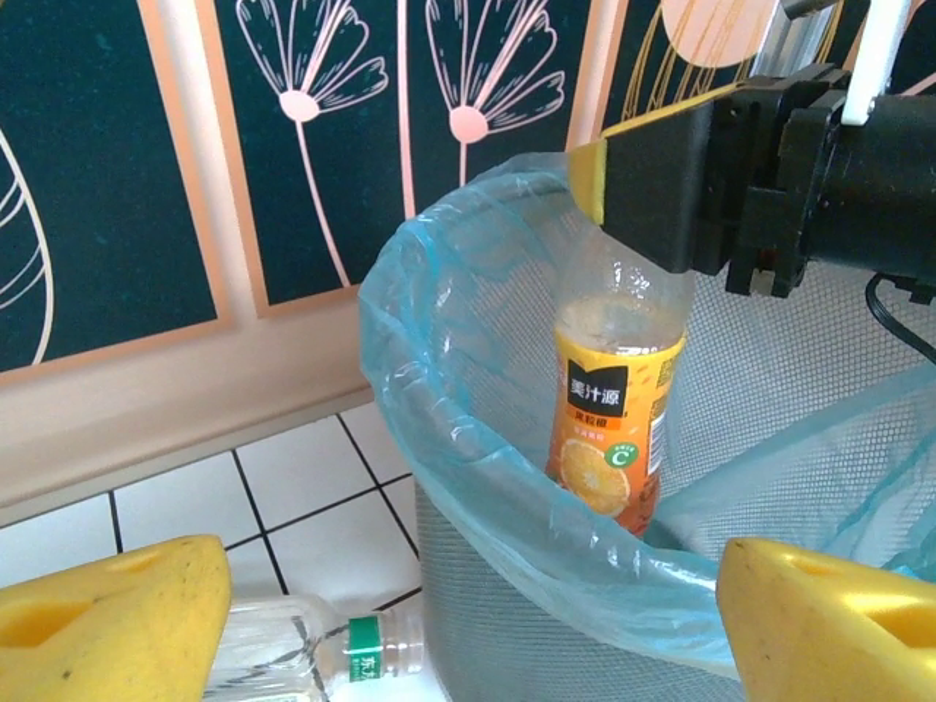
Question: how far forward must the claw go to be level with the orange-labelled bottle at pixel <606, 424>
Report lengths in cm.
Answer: 16.7 cm

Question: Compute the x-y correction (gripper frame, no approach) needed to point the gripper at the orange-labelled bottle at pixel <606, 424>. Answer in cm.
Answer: 6.6 cm to the right; 8.3 cm down

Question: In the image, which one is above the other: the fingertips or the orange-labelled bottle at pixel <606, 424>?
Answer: the orange-labelled bottle at pixel <606, 424>

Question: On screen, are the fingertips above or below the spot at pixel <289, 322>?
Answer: below

